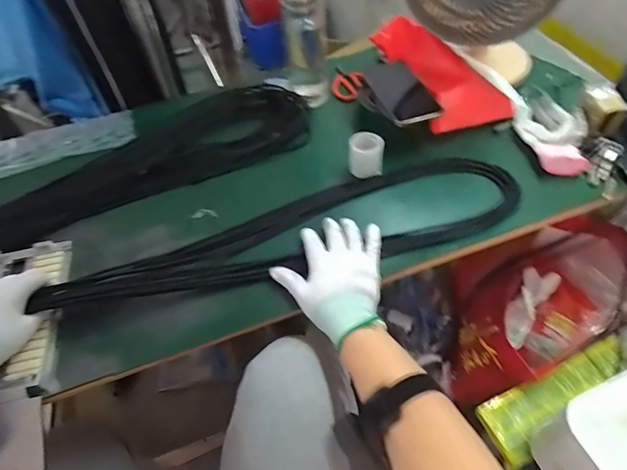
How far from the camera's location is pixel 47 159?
0.699 meters

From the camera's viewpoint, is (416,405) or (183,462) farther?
(183,462)

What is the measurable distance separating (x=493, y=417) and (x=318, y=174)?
46.5 cm

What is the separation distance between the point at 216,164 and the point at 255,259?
0.202 m

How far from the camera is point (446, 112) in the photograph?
63.8cm

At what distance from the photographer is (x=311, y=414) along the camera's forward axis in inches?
15.97

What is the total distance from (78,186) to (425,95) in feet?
2.074

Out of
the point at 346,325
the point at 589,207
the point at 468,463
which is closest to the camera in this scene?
the point at 468,463

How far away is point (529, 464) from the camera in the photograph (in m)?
0.532

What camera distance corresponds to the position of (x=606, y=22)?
0.837 meters

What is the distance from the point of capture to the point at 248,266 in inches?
20.70

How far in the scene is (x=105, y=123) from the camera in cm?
74.8

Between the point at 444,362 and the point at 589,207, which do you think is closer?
the point at 589,207

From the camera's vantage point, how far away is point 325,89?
2.345ft

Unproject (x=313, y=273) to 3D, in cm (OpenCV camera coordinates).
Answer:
(0.0, 4.6, 48.6)

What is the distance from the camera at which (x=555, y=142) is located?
1.959 feet

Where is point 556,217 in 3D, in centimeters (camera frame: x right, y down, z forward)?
(32.3, -2.4, 54.2)

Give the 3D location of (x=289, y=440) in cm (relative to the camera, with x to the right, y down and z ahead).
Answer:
(-2.4, 20.4, 40.6)

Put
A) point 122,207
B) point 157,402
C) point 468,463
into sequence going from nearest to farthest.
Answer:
point 468,463 < point 122,207 < point 157,402

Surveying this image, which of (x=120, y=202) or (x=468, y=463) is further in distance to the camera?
(x=120, y=202)

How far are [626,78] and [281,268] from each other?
0.621 meters

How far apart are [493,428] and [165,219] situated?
54.0 centimetres

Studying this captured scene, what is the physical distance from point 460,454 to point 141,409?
76.0 centimetres
